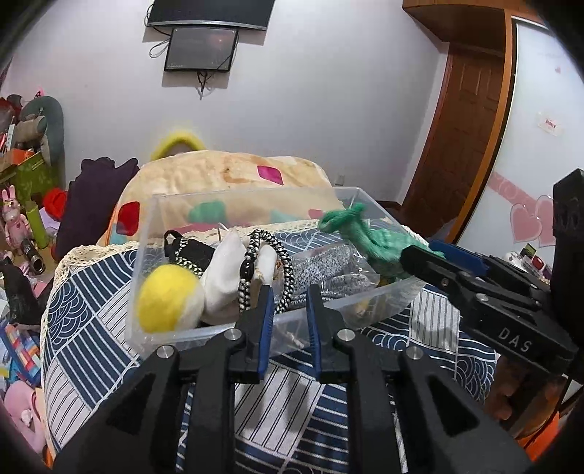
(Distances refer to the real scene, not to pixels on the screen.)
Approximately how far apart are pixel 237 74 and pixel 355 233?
54.73 inches

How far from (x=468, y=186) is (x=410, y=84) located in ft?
3.389

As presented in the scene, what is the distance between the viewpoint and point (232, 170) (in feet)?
2.141

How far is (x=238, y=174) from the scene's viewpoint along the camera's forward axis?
64.4 cm

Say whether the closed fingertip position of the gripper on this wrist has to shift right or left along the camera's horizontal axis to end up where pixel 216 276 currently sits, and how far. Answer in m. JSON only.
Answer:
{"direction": "left", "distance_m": 0.045}

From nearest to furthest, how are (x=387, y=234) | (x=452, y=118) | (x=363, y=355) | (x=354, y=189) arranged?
(x=363, y=355), (x=387, y=234), (x=354, y=189), (x=452, y=118)

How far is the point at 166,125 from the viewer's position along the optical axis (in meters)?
1.103

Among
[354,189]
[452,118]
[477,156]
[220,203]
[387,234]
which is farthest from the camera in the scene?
[452,118]

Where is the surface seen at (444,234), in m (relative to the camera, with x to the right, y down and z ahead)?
(1.204, -0.005, 1.489)

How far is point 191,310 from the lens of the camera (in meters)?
0.109

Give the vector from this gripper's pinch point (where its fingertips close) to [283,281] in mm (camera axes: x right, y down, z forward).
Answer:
(-6, -3, 25)

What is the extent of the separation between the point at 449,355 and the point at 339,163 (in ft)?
5.729

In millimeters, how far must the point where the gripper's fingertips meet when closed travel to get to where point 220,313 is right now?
46

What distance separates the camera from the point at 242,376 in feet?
0.213

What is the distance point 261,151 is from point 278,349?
1.481 metres

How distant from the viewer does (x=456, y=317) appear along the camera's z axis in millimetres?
208

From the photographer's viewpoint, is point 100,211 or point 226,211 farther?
point 100,211

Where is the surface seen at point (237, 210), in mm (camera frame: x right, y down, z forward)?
(-63, -29, 252)

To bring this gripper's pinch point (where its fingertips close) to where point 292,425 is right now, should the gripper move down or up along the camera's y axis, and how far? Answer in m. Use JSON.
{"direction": "down", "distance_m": 0.107}

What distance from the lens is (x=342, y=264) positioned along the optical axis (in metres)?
0.163

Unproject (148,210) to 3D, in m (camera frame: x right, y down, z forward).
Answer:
(-0.133, -0.023, 0.176)

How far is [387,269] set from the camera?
160 mm

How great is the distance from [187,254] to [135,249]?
13.0 centimetres

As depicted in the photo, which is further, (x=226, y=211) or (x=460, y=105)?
(x=460, y=105)

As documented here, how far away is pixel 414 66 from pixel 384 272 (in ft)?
7.265

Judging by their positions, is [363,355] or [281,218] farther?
[281,218]

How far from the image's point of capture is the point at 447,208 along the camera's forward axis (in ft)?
5.513
